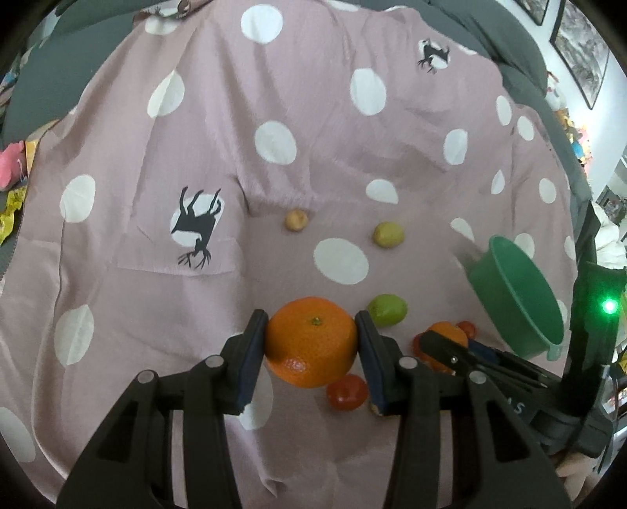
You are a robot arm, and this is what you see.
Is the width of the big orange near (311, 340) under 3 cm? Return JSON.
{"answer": false}

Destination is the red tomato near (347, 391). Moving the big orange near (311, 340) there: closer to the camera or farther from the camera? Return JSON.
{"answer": "farther"}

